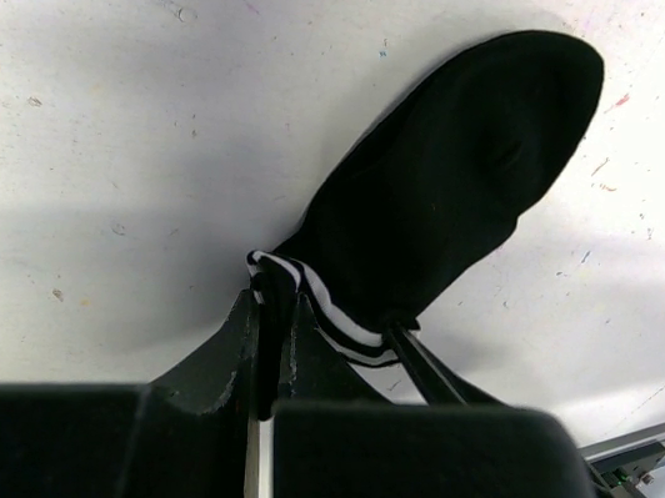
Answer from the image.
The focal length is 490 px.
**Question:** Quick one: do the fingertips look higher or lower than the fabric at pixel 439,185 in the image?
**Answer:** Lower

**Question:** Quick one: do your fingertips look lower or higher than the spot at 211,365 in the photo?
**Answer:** Higher

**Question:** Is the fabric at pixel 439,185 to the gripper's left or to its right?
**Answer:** right

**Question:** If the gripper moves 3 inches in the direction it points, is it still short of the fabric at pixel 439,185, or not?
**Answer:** No

